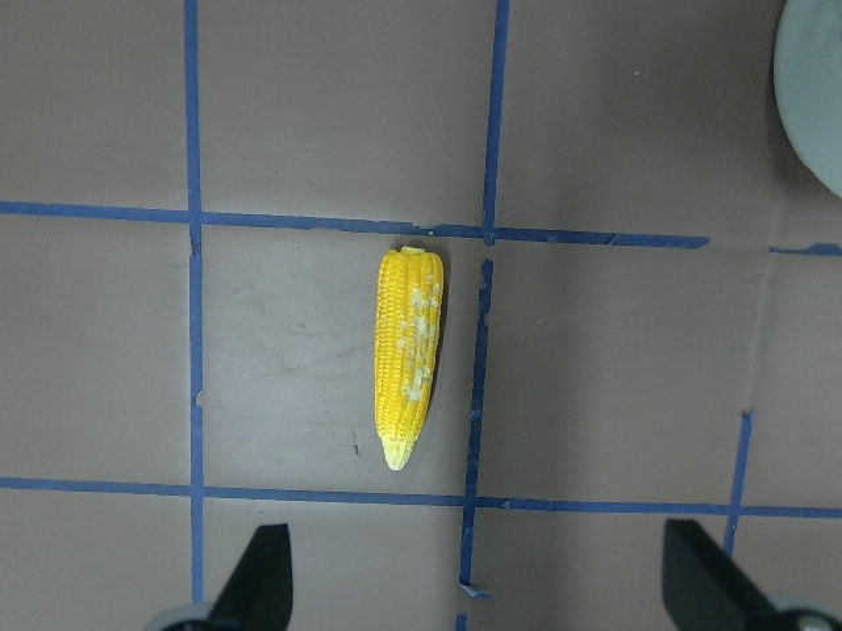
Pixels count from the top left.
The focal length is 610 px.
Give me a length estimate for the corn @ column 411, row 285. 18.3 centimeters
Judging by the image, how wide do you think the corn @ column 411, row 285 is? 4.8 centimeters
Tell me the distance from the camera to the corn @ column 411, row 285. 46.2 centimeters
